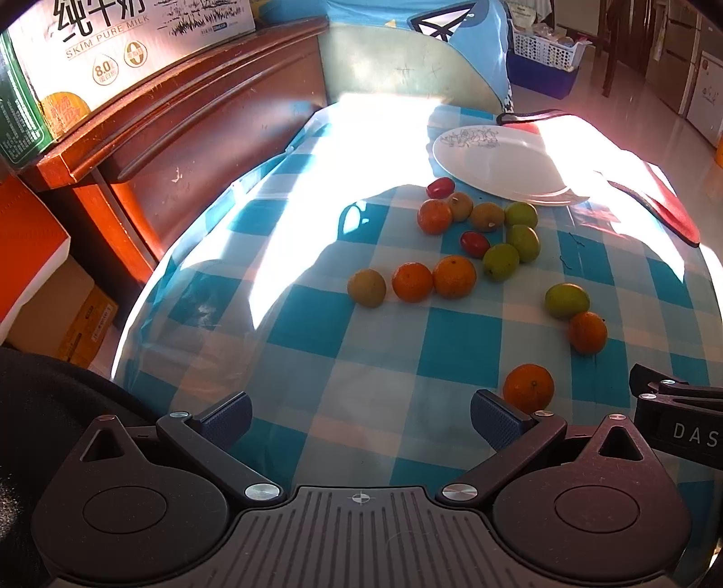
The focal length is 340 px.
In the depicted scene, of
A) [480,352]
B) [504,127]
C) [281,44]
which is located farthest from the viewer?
[504,127]

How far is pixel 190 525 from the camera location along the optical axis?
0.154 feet

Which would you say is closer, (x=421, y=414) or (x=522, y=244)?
(x=421, y=414)

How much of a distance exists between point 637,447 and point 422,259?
23.1 centimetres

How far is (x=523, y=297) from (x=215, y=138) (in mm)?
341

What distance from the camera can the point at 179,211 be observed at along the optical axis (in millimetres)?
290

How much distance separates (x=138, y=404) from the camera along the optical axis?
0.205m

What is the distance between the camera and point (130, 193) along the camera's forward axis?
22.6 centimetres

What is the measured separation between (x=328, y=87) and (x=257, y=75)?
0.233 m

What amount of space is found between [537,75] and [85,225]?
2.014 meters

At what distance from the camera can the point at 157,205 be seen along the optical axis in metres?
0.260

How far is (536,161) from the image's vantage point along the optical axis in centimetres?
35.5

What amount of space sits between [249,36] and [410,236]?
1.086ft

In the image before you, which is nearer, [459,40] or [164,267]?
[164,267]

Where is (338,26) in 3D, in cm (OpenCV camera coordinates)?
(-4.1, -48.0, 41.4)

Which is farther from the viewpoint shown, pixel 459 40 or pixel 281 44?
pixel 459 40

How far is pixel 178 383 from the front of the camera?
22.8 centimetres

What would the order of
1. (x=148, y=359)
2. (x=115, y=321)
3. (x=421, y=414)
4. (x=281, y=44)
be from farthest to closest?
(x=115, y=321) > (x=281, y=44) > (x=148, y=359) > (x=421, y=414)

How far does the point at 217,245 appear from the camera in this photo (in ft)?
1.042

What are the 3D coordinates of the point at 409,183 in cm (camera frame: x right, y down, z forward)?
(5.0, -13.9, 34.3)

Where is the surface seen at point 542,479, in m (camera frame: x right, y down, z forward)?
(0.039, 0.036, 0.059)

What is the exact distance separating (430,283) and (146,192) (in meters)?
0.257

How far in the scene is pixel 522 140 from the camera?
38.5 centimetres
